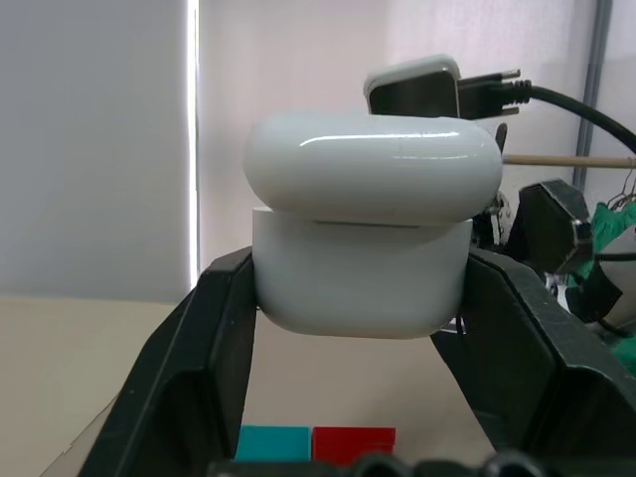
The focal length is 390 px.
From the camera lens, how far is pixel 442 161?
0.070 metres

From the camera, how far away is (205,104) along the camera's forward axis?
2.889ft

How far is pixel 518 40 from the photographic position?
2.792ft

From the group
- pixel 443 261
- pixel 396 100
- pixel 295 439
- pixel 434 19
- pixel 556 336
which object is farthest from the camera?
pixel 434 19

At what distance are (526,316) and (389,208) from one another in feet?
0.098

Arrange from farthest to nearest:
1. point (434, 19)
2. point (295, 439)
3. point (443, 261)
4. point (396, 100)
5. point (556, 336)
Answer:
point (434, 19) → point (295, 439) → point (396, 100) → point (443, 261) → point (556, 336)

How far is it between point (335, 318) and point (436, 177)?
0.126 ft

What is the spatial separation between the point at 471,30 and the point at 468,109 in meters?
0.824

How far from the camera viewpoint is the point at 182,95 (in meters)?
0.867

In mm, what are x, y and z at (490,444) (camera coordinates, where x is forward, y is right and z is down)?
(353, 157, 187)

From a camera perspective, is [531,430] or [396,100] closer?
[531,430]

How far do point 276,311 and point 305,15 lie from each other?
0.927m

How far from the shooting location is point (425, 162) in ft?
0.228

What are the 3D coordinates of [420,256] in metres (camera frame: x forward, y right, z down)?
(0.084, 0.022, 0.004)

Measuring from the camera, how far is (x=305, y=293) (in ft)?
0.285

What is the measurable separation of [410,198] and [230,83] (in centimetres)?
90.5

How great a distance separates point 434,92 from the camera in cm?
17.8

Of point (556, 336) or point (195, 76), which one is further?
point (195, 76)

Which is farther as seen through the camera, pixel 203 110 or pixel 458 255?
pixel 203 110

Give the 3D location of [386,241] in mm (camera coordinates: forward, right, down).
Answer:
(84, 14, 0)

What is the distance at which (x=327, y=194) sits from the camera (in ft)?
0.236

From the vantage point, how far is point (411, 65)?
180 mm
